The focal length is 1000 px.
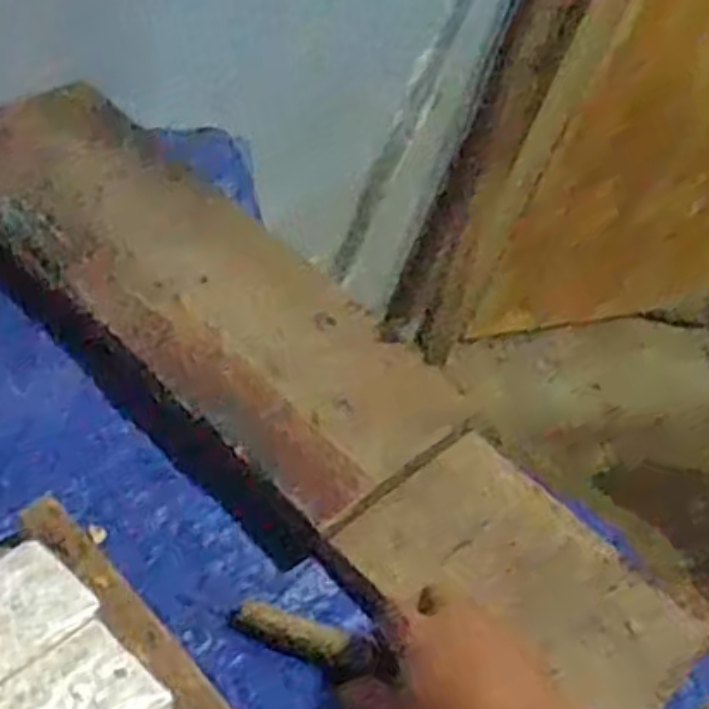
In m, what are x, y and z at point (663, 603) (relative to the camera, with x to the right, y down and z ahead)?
(0.207, 0.167, 0.678)

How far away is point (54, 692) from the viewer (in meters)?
0.504

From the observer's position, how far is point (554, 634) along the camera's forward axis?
2.166ft

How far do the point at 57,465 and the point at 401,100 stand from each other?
0.958m

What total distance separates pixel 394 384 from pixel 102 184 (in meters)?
0.304

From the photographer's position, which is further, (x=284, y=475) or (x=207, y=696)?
(x=284, y=475)

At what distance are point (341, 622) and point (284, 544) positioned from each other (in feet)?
0.204

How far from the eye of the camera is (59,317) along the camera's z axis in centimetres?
73.0

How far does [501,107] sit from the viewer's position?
166.1cm

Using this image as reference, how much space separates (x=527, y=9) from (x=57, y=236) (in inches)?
39.73

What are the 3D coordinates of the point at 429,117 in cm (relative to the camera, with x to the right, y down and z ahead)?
(11.7, -37.1, 156.7)

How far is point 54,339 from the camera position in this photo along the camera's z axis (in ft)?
2.388

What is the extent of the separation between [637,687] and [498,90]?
1.191 metres

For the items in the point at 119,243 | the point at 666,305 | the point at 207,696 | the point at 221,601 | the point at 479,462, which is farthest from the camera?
the point at 666,305

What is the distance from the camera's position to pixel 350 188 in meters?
1.593

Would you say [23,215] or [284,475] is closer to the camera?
[284,475]

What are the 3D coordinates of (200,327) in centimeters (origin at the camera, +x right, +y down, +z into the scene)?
(-11.3, -2.0, 72.8)

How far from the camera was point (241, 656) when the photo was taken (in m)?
0.607

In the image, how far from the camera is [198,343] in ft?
2.346

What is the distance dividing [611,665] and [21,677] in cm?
36.8

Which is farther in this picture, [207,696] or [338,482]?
[338,482]

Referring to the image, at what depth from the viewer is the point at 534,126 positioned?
1639 millimetres

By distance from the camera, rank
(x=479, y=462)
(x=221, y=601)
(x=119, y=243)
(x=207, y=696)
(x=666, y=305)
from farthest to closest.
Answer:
(x=666, y=305) > (x=119, y=243) > (x=479, y=462) > (x=221, y=601) > (x=207, y=696)
